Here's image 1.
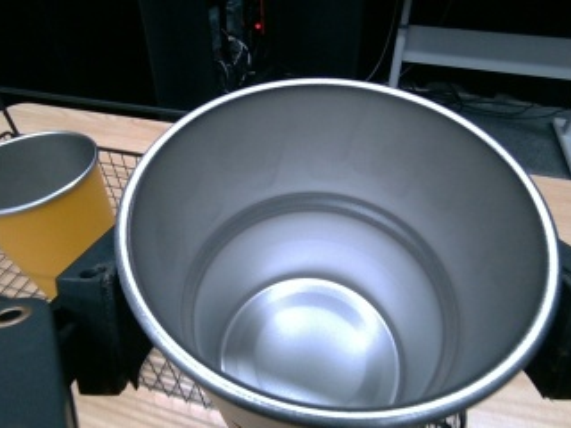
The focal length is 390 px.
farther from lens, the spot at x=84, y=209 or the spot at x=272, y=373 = the spot at x=84, y=209
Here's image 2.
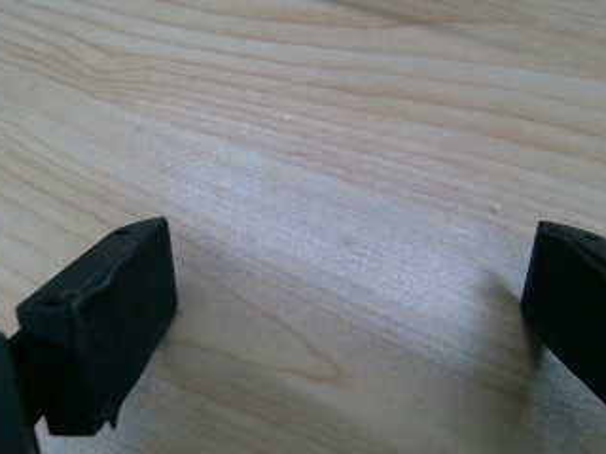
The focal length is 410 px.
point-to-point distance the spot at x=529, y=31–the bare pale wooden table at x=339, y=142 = 8 centimeters
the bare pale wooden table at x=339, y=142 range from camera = 12 centimeters
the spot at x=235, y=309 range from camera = 10 centimeters
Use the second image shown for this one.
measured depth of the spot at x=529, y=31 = 14 centimeters
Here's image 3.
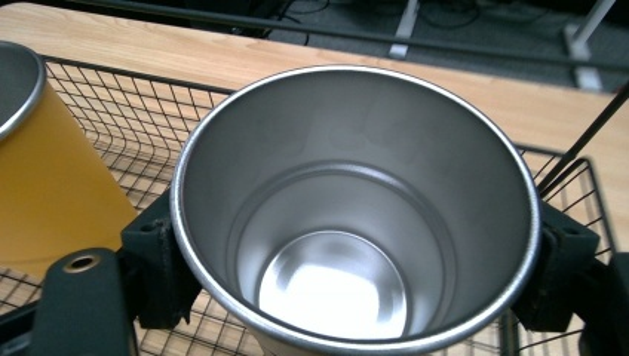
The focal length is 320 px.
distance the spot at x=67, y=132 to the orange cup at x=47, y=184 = 2 centimeters
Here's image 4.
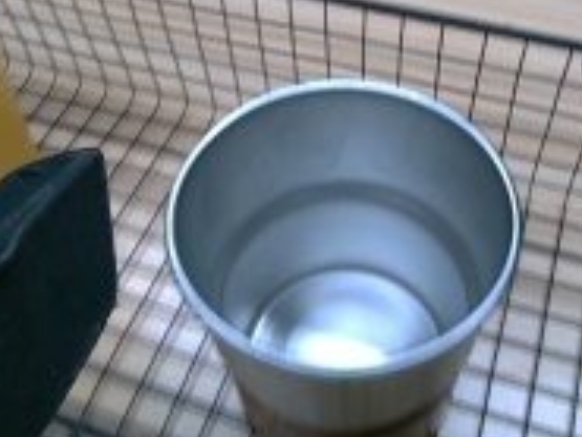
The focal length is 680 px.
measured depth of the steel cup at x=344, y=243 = 21 centimeters
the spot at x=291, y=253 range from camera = 22 centimeters
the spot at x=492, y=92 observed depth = 28 centimeters
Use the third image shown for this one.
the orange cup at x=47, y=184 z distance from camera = 13 centimeters
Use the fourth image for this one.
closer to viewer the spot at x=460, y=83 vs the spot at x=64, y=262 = the spot at x=64, y=262
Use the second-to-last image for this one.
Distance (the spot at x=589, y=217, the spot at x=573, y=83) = 139 centimeters
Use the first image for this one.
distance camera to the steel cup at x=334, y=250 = 12 centimeters
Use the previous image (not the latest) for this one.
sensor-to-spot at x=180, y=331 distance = 17 centimeters
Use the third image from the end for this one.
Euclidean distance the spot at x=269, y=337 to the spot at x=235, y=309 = 1 centimeter
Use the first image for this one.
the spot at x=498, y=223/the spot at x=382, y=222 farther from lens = the spot at x=382, y=222
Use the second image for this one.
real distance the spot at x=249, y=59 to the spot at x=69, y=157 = 6 centimeters
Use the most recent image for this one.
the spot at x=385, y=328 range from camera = 22 centimeters
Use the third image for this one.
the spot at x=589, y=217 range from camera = 21 centimeters
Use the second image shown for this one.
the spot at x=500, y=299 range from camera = 10 centimeters
